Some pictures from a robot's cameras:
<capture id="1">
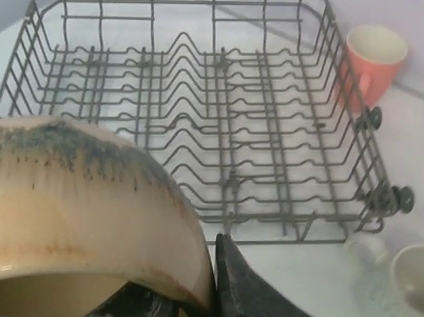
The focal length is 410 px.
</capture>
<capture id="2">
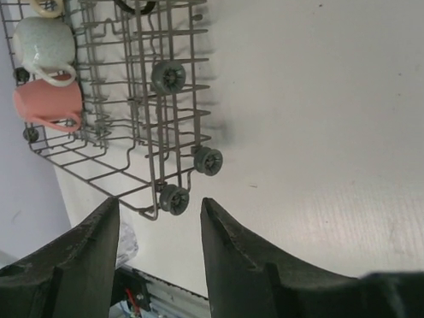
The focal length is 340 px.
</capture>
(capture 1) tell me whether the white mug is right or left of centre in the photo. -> Right
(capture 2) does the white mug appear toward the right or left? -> Left
